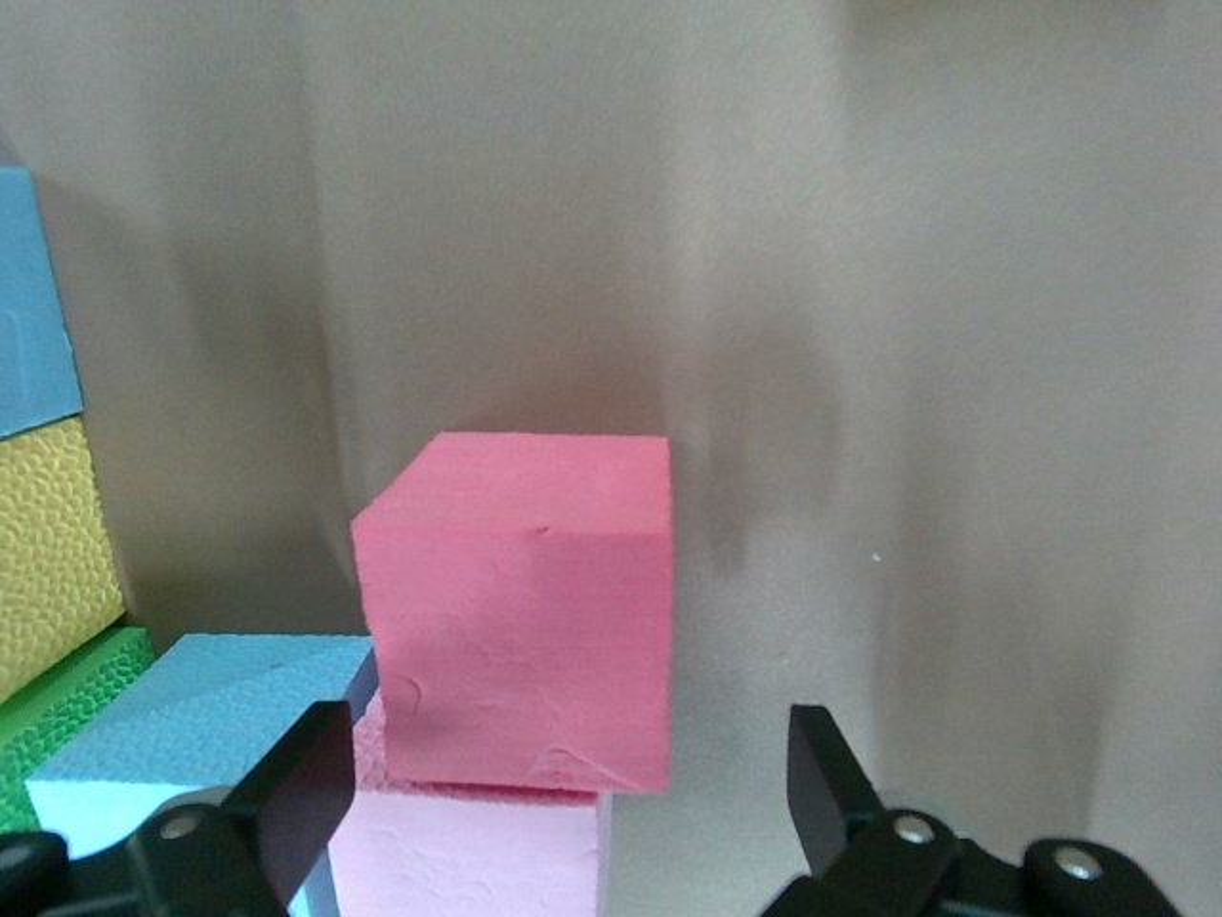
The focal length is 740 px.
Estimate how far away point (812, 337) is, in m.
0.177
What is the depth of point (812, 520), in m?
0.193
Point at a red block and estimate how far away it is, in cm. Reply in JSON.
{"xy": [516, 602], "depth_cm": 13.4}
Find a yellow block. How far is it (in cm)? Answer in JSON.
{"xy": [48, 554], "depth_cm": 18.8}
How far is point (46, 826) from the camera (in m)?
0.167
